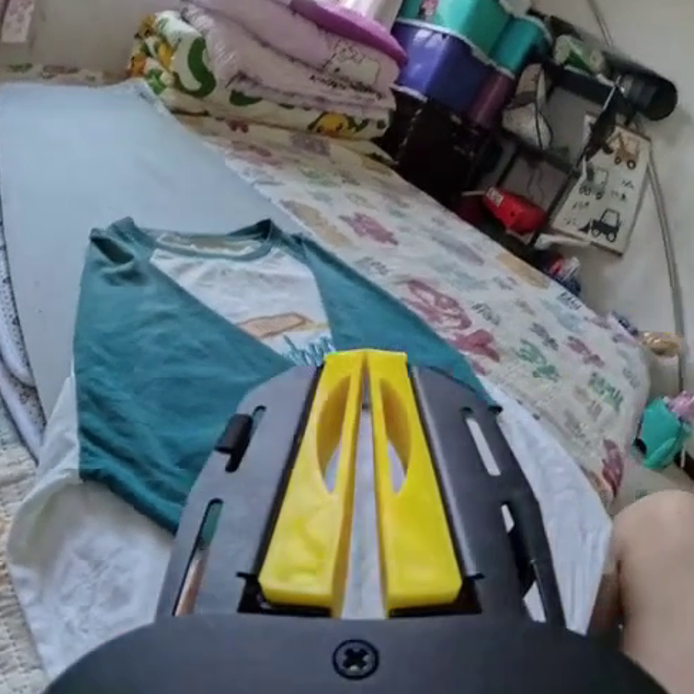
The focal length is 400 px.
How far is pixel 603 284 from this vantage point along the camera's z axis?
2.17 meters

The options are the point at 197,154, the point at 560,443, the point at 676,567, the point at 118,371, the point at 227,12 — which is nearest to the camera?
the point at 118,371

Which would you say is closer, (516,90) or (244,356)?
(244,356)

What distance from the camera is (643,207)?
1.92 metres

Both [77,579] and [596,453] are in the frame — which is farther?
[596,453]

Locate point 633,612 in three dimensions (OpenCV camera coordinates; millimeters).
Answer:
(389, 367, 389)

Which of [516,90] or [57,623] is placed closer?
[57,623]

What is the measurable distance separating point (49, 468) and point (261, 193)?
0.75 meters

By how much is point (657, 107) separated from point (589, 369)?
2.00m

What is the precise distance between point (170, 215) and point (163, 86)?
939 mm

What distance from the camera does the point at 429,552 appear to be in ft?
0.22

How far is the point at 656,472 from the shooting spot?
1815mm

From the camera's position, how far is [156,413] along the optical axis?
31.4cm

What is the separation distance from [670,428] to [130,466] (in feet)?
8.02

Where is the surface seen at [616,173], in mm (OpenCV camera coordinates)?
(1596, -1038, 1918)

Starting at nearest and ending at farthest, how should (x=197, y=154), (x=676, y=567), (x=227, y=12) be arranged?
(x=676, y=567) < (x=197, y=154) < (x=227, y=12)

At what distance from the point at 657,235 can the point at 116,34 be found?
305.7 cm

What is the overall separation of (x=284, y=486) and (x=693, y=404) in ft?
8.45

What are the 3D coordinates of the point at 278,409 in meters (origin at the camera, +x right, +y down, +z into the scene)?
(-0.017, 0.015, 0.097)

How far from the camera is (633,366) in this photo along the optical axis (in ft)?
3.37

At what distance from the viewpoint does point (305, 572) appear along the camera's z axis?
64 mm

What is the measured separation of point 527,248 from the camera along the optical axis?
208.3 cm

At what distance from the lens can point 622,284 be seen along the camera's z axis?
2.10 m
